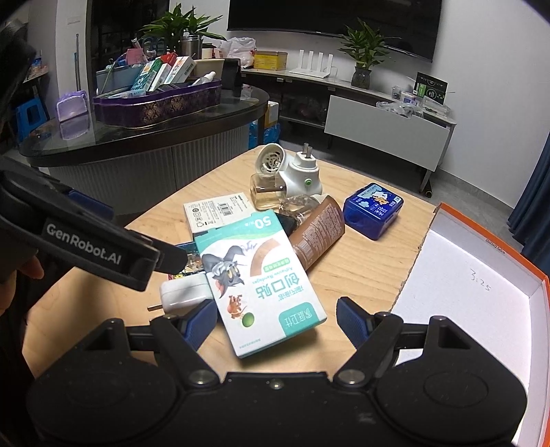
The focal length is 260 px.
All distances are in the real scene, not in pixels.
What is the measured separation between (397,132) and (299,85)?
0.598 m

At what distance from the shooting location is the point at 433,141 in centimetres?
95.8

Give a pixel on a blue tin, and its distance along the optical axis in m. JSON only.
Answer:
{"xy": [373, 209], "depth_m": 0.297}

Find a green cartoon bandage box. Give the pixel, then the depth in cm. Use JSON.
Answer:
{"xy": [261, 282], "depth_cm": 18.2}

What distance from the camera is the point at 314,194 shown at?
322 mm

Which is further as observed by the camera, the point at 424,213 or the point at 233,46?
the point at 233,46

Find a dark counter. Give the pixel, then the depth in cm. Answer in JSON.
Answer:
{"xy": [144, 137], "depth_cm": 36.5}

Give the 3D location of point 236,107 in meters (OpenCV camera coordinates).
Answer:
(-0.090, -0.300, 0.511)

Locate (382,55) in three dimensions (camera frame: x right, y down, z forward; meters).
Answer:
(0.558, -0.985, 1.002)

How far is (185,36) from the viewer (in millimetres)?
524

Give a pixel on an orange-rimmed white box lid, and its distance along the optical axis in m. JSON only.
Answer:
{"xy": [464, 292], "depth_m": 0.247}

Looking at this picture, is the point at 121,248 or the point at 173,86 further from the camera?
the point at 173,86

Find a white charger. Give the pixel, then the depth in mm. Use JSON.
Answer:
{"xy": [184, 292], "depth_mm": 177}

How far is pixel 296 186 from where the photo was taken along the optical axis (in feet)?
1.040

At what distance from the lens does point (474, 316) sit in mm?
220

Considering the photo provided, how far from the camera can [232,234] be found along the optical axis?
19.8 cm

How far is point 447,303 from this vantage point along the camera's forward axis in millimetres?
234

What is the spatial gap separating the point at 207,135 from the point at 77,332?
395 millimetres

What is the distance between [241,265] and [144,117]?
0.363 m

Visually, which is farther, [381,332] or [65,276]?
[65,276]

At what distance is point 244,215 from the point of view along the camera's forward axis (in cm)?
27.5

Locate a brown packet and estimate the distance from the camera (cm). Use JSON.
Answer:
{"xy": [318, 235], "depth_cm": 25.5}

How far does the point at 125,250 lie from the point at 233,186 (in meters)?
0.291
